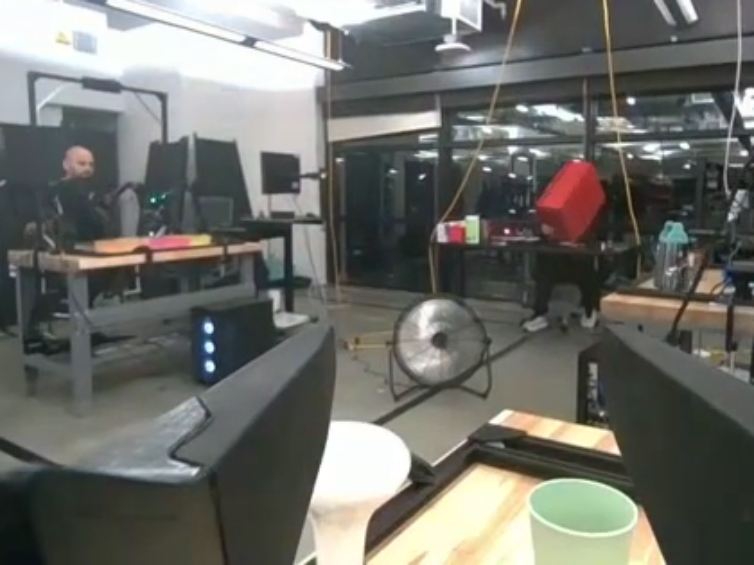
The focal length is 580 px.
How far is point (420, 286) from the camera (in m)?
5.28
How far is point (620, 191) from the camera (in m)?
4.40
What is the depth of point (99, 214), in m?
3.50
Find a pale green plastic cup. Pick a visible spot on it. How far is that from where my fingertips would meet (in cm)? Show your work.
Where the fingertips would meet: at (479, 349), depth ≈ 11.0 cm
Pale green plastic cup: at (584, 513), depth ≈ 46.2 cm
Ahead = object depth − fingertip depth = 46.2 − 11.0 = 35.2 cm
Right of the fingertips ≈ 11.7 cm
Down from the fingertips ≈ 19.4 cm
Straight-line distance = √(ahead² + right² + down²) = √(35.2² + 11.7² + 19.4²) = 41.9 cm
